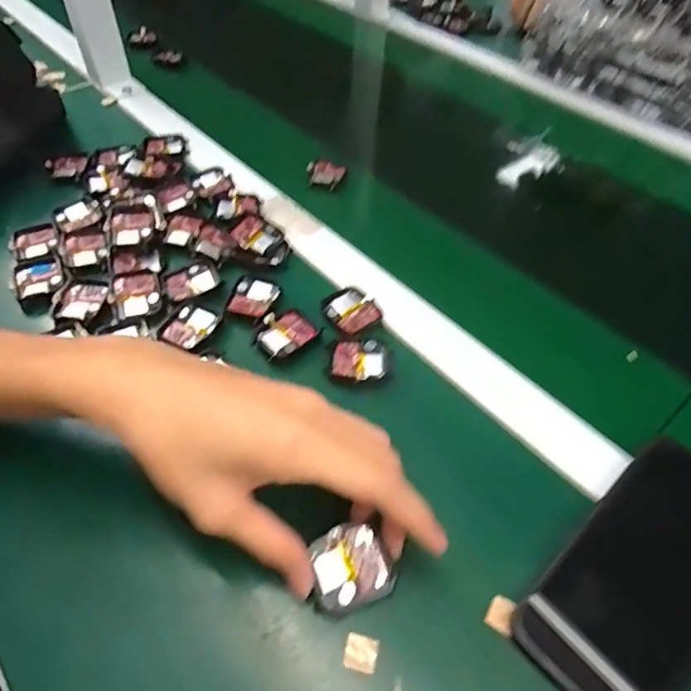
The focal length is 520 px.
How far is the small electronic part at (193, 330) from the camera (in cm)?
38.7
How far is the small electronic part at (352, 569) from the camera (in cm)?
27.2
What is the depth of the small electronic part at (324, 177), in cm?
52.7
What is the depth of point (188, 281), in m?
0.413
